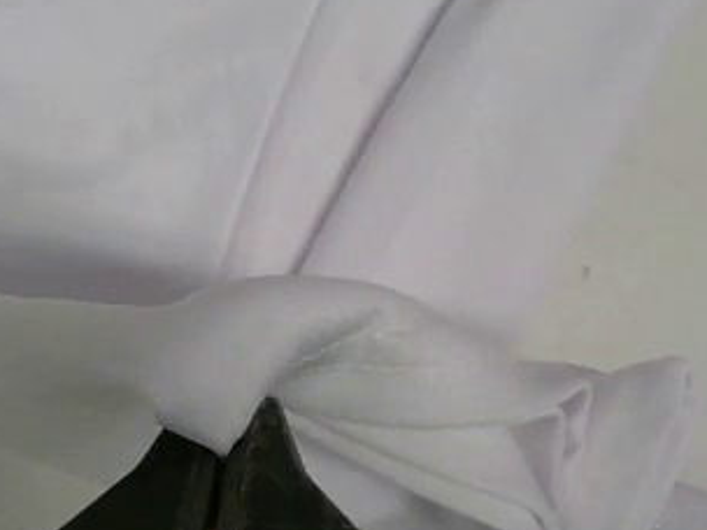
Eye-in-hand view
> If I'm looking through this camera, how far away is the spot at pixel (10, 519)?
Its depth is about 253 mm.
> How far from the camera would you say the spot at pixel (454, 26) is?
279 mm or so.
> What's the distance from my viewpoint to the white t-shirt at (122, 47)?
Around 238 mm.
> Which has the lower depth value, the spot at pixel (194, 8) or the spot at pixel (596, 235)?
The spot at pixel (194, 8) is nearer.
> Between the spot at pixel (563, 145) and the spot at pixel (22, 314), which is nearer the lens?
The spot at pixel (22, 314) is the nearer one.
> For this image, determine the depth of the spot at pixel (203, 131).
About 252 mm.
